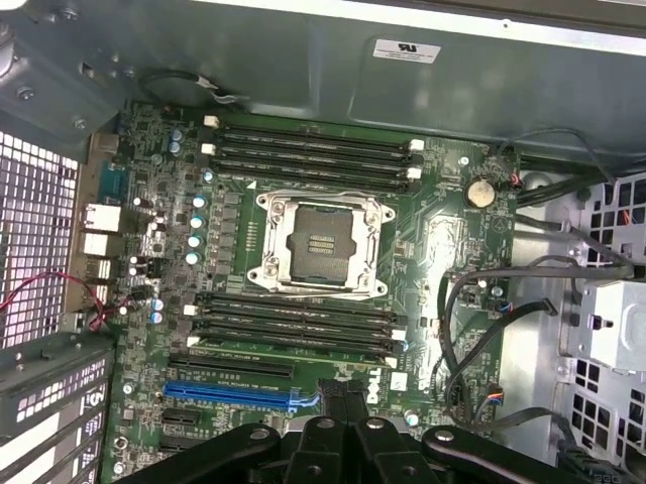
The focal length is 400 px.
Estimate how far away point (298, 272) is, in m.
0.29
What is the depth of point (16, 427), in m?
0.20
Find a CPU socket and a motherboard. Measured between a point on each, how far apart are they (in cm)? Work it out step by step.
CPU socket: pixel (321, 237), depth ≈ 29.5 cm
Motherboard: pixel (279, 249), depth ≈ 29.0 cm
Gap in the image plane ≈ 3.2 cm
Depth gap = 29.5 - 29.0 = 0.5 cm
Straight-line distance = √(gap in the image plane² + depth gap²) = √(3.2² + 0.5²) = 3.2 cm
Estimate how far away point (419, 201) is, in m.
0.30
